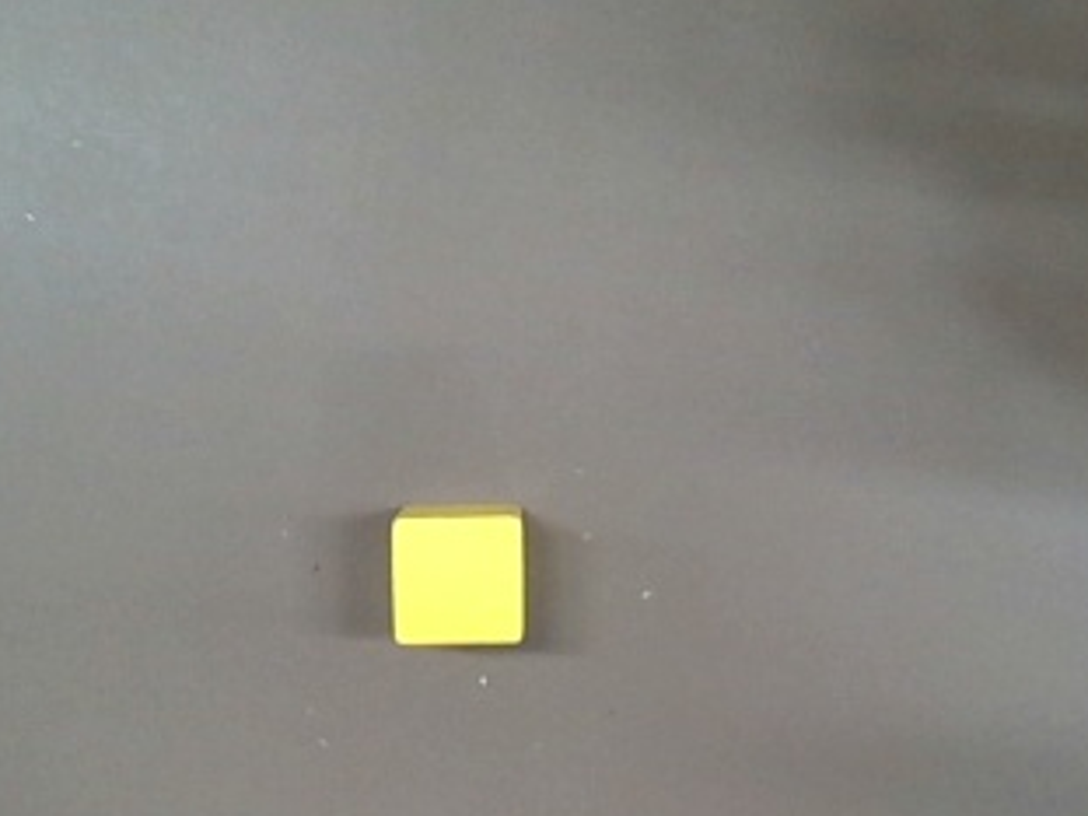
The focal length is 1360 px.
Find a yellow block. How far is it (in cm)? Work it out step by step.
Location: (460, 555)
Edges: (458, 506), (458, 646)
Apparent span = 646 - 506 = 140 px
True span ≈ 5.4 cm
Depth = focal length × true span / apparent span = 1360 × 5.4 / 140 = 52.5 cm
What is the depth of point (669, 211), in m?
0.545
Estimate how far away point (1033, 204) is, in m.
0.547
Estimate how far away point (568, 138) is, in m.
0.539
